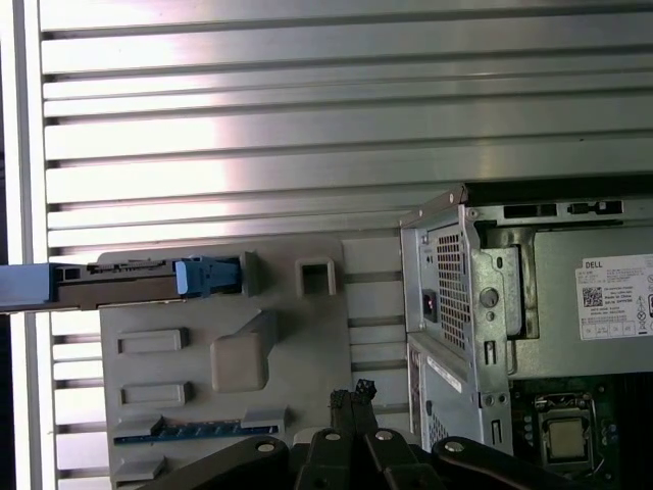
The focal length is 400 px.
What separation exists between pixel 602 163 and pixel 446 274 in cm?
21.8

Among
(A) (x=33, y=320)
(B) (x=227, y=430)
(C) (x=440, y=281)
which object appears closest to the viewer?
(C) (x=440, y=281)

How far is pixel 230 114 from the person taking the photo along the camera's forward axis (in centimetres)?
36.8

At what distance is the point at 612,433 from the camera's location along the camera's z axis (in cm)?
34.4

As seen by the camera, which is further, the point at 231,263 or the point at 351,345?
the point at 351,345

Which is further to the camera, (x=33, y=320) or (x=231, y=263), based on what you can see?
(x=33, y=320)

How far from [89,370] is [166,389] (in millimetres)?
79

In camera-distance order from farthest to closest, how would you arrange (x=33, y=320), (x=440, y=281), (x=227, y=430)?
(x=33, y=320)
(x=227, y=430)
(x=440, y=281)

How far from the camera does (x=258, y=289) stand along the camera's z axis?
35.8 cm

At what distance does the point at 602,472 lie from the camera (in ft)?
1.130

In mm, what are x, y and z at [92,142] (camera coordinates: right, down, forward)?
(-215, -98, 366)

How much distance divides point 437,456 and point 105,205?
361 mm

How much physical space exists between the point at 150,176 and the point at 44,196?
0.099 metres

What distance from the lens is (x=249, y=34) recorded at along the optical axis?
36.9 centimetres

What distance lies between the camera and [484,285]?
0.640 ft

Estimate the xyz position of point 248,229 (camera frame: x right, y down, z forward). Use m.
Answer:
(-0.071, -0.018, 0.366)

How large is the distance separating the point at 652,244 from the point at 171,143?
362 millimetres

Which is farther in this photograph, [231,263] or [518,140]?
[518,140]

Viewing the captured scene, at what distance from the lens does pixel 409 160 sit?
369 mm

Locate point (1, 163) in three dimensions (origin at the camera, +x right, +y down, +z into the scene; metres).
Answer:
(-0.323, -0.085, 0.396)

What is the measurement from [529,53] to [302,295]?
307 millimetres

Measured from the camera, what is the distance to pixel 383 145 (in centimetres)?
36.9

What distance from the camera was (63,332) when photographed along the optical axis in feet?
1.184
